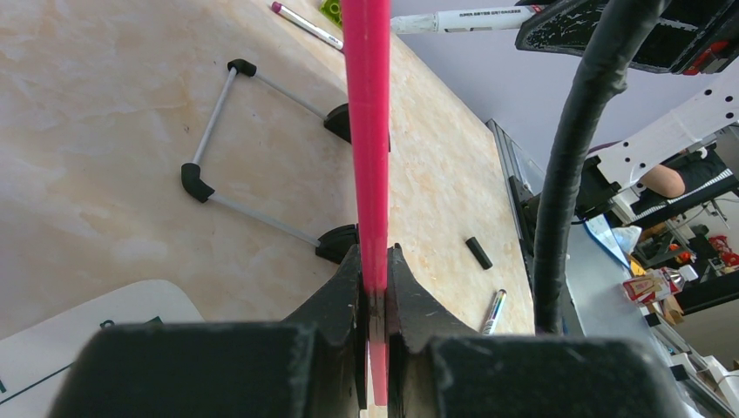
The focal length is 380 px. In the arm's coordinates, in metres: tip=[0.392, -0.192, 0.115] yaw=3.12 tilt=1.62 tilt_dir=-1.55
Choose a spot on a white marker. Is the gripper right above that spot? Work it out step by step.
White marker: pixel (493, 17)
Going straight down, the gripper lands at: (261, 344)
Error right in the picture ~ 0.015 m
Error up in the picture ~ 0.113 m
Picture right, in the arm's axes = (cos(yaw), sin(yaw)) = (cos(3.12), sin(3.12)) = (-1.000, 0.022)
Picture up, in the arm's axes = (-sin(yaw), cos(yaw)) = (-0.022, -1.000)
Move = error right * picture right + error up * picture up = 0.015 * (-1.000, 0.022) + 0.113 * (-0.022, -1.000) = (-0.017, -0.113) m
Target = tip + move = (0.392, -0.192) + (-0.017, -0.113) = (0.375, -0.305) m
Distance to move = sqrt((-0.017)**2 + (-0.113)**2) = 0.114 m
Lined up (within 0.02 m)? 0.114 >= 0.02, so no
